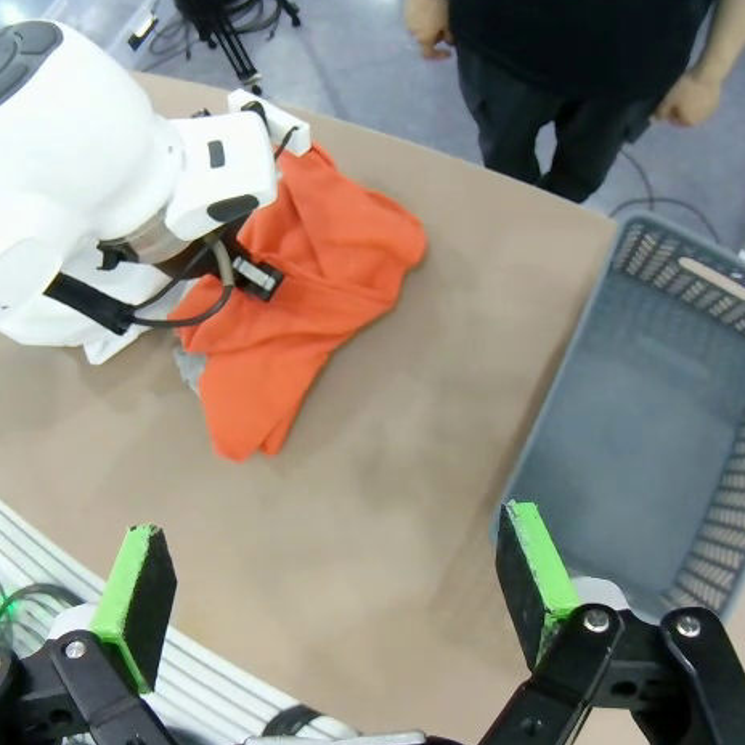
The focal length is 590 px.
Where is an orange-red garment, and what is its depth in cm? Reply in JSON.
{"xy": [297, 293], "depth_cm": 52.6}
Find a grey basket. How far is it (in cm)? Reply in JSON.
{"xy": [681, 431], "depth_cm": 52.1}
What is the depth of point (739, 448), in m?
0.489
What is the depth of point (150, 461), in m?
0.613
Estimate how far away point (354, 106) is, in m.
1.580
